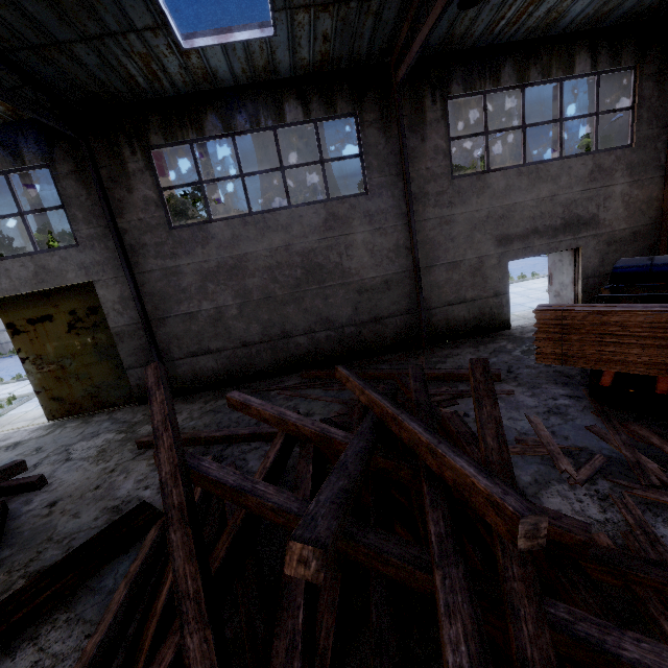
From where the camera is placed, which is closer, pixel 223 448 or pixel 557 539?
pixel 557 539

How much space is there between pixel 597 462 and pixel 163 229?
10.6m

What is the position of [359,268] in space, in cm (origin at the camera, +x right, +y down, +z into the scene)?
(76, -193, 989)

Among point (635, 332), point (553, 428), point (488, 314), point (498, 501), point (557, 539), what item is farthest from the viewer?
point (488, 314)

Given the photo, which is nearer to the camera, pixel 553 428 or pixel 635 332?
pixel 635 332

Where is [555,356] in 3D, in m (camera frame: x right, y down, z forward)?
(3.70, 0.37, 5.57)

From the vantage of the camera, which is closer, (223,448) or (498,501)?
(498,501)

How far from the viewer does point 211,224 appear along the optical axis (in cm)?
920

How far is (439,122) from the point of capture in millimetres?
9125

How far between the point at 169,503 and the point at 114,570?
85.1 inches

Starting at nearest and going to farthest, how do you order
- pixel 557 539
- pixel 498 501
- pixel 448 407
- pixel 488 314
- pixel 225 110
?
pixel 498 501 < pixel 557 539 < pixel 448 407 < pixel 225 110 < pixel 488 314

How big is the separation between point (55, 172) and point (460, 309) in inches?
463

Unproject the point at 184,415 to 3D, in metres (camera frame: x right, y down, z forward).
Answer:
(-4.01, 2.20, 8.95)

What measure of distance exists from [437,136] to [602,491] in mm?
8950

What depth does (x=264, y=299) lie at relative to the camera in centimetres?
984

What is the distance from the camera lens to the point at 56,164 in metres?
8.48

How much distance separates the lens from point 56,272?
9.10 m

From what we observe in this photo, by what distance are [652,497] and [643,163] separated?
10.7 metres

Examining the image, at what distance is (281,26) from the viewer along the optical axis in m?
6.83

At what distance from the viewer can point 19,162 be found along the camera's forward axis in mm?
8391

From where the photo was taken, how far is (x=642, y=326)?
4695mm

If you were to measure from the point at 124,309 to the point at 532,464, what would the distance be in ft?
34.0

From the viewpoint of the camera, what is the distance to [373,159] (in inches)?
362
